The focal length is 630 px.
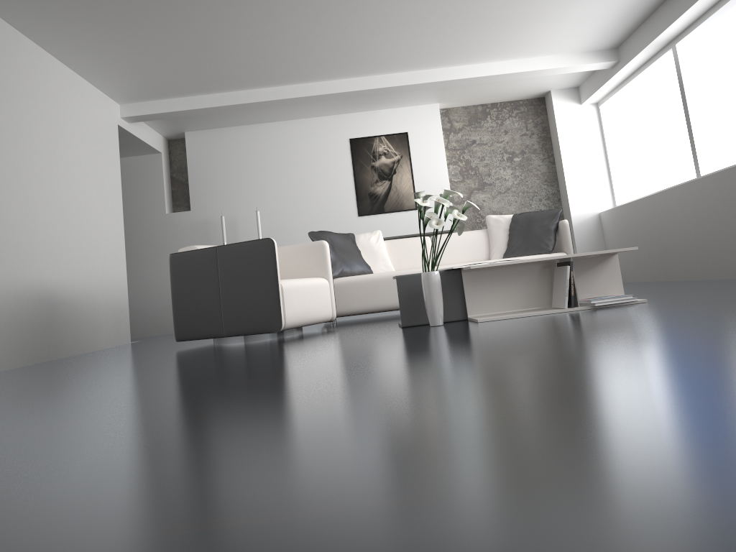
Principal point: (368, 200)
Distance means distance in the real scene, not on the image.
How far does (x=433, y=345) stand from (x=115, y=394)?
3.87 ft

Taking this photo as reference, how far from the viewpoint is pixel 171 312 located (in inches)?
305

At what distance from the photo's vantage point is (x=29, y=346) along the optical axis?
14.7 feet

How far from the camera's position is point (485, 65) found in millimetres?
6777

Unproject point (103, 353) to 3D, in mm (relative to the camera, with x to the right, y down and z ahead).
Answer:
(-2078, 1202, 4966)

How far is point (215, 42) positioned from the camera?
5.45m

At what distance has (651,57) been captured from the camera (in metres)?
6.47

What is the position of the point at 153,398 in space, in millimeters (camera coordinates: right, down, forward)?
(-643, 595, 1896)

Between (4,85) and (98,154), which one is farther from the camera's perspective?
(98,154)

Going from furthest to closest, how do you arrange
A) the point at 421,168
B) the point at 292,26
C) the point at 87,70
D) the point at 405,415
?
1. the point at 421,168
2. the point at 87,70
3. the point at 292,26
4. the point at 405,415

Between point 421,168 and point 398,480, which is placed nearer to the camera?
point 398,480

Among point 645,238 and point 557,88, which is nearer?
point 645,238

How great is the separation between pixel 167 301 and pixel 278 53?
11.9 ft

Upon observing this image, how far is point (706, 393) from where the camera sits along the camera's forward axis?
3.62ft

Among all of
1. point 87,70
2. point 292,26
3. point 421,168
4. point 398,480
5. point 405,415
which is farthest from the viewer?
point 421,168

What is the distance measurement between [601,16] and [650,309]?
3693 mm

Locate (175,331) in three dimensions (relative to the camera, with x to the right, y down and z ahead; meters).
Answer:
(-1.33, 0.91, 4.37)

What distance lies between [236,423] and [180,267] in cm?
323

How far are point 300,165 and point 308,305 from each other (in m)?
3.85

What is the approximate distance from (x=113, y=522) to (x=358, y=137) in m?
7.36

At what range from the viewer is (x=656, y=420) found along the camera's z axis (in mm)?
963

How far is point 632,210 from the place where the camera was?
6.90 metres

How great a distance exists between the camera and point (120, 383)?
8.06 ft
